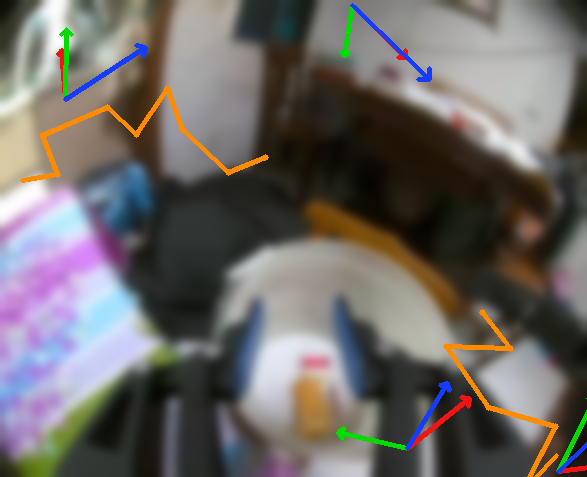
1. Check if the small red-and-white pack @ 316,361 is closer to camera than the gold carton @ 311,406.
Nope
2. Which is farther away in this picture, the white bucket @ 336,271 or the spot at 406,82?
spot at 406,82
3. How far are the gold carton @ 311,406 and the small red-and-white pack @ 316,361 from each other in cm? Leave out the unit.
8.4
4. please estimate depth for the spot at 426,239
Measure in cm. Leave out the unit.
107.7
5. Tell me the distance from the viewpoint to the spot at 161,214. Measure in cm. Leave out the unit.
82.7
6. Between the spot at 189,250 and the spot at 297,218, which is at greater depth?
spot at 297,218
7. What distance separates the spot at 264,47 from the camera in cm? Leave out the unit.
101.5
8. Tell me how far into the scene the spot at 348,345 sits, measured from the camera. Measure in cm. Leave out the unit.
8.7
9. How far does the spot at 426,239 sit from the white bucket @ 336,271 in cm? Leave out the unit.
98.1
